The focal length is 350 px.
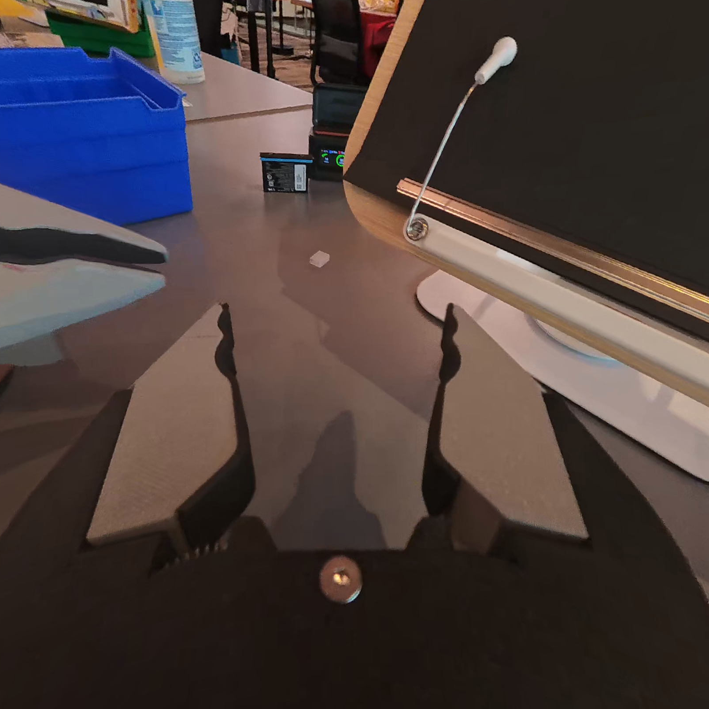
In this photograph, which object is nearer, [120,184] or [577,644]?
[577,644]

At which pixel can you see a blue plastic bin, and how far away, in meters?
(53, 132), 0.233 meters

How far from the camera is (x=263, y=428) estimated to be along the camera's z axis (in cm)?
19.8

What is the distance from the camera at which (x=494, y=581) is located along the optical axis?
0.053 metres

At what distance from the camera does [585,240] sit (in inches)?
6.24

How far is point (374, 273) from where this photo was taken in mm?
307

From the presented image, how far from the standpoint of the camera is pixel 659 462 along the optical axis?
0.703 feet

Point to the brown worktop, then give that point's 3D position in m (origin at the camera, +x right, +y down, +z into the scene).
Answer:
[236, 228], at (-0.115, -0.123, 0.330)

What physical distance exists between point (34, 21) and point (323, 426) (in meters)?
1.566

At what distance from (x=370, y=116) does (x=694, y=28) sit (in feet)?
0.455

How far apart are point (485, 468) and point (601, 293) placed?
131mm

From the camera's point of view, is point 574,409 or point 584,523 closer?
point 584,523

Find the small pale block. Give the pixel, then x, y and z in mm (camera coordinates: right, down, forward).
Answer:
(319,258), at (-32, -85, 302)

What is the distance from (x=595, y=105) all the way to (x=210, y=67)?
93.5cm

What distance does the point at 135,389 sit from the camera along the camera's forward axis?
0.282 ft

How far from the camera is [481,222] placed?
0.574 feet

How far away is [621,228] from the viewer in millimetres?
152

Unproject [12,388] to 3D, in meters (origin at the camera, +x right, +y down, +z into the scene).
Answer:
(-0.196, 0.018, 0.194)

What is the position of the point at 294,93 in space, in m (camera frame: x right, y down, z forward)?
(-0.124, -0.527, 0.676)

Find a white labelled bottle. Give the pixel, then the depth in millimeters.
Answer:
(172,13), 571 millimeters

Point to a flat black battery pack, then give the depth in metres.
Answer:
[286, 172], 0.375 metres

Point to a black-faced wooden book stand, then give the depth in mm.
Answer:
[602, 50], 147 mm

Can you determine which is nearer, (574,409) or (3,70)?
(574,409)
